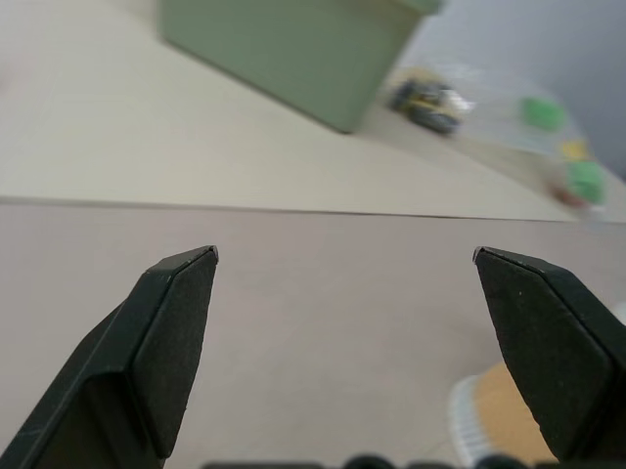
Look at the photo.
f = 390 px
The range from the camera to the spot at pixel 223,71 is 0.414 m.
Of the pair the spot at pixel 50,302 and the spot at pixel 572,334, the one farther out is the spot at pixel 50,302.
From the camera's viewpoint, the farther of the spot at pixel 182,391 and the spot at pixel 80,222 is the spot at pixel 80,222.
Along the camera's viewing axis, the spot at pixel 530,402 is 0.077 m out.
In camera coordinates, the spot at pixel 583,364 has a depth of 0.064 m.
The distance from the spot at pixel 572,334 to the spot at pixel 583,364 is 0.005 m.
